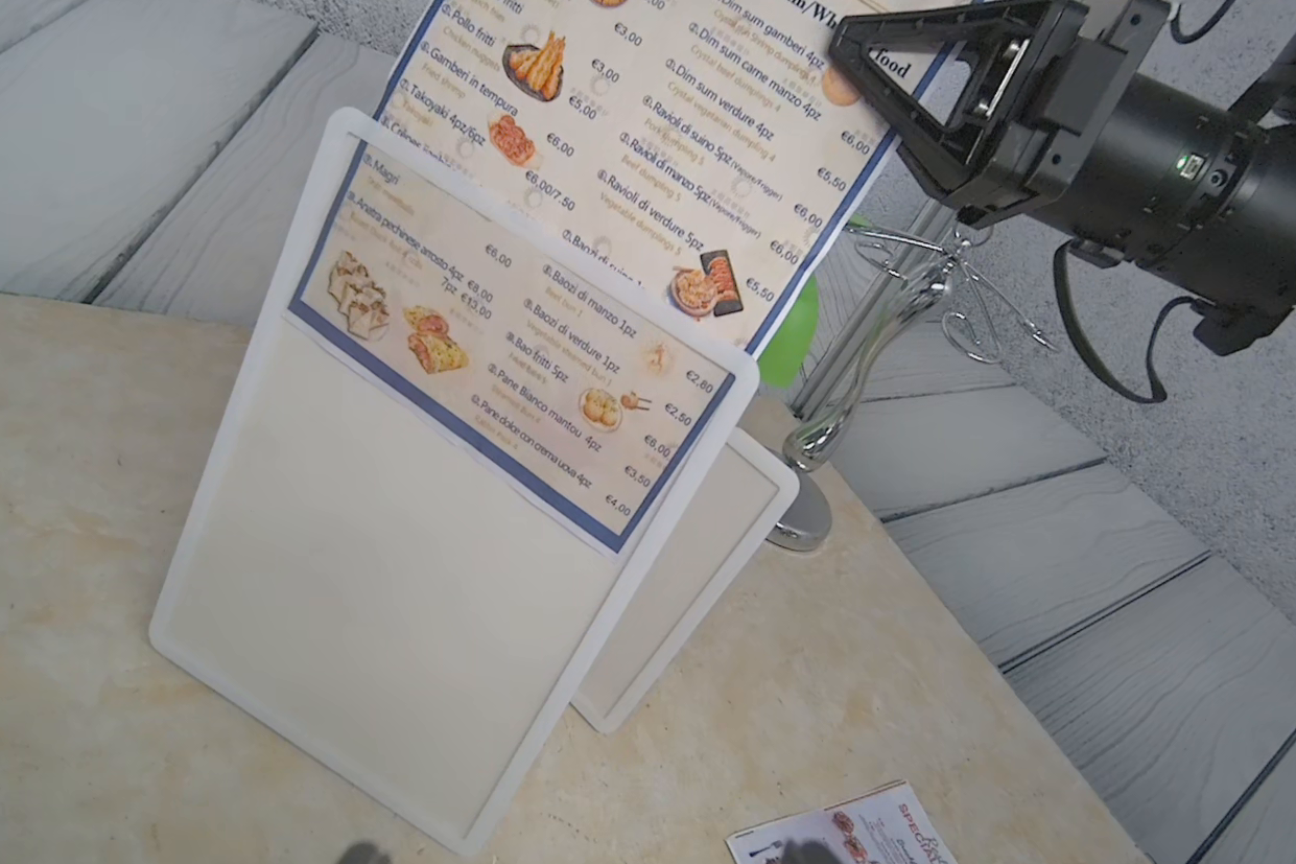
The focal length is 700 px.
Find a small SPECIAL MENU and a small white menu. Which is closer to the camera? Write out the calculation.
Small SPECIAL MENU: pixel (518, 354), depth ≈ 32.0 cm
Small white menu: pixel (880, 837), depth ≈ 53.0 cm
Compare the depths: 32.0 < 53.0
Answer: small SPECIAL MENU
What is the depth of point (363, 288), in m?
0.327
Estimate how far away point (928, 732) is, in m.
0.635
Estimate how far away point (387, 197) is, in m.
0.317
